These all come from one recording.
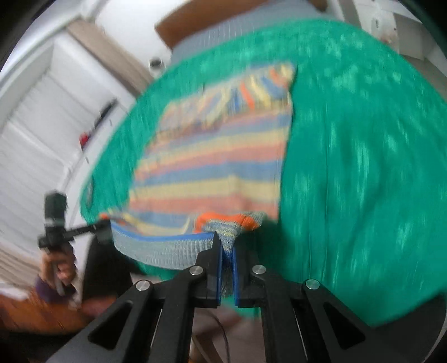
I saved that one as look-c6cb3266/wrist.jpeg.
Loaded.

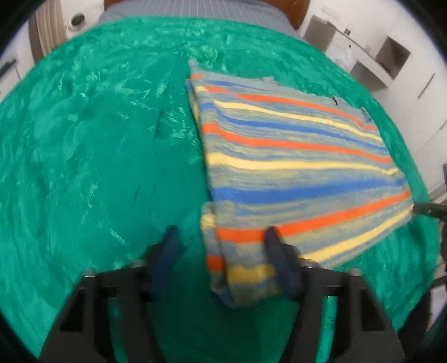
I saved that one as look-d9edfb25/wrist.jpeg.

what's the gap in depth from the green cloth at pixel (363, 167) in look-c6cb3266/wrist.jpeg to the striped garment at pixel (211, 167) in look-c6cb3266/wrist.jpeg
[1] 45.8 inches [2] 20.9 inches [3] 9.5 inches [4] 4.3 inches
4
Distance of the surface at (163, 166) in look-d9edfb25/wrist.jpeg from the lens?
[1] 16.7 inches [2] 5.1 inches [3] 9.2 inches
2
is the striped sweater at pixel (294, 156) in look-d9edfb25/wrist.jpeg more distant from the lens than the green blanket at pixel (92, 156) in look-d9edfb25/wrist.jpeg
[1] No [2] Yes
2
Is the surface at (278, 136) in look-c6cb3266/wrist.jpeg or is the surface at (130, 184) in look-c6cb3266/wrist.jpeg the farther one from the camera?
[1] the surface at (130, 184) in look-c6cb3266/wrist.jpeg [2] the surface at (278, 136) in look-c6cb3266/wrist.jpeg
1
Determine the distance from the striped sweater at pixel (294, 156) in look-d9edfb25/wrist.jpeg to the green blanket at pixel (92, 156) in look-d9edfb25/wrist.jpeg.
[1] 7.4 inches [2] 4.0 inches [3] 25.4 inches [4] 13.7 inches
1
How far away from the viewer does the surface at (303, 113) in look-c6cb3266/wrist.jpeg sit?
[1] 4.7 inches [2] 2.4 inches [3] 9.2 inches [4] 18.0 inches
3
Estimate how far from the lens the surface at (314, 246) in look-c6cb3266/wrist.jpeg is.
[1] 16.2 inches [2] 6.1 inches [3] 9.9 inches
2
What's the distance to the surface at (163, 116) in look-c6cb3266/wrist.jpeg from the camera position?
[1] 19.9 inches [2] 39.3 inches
1
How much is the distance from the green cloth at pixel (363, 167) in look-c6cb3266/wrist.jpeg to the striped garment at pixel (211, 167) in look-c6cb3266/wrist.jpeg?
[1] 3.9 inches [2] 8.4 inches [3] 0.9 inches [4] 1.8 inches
2
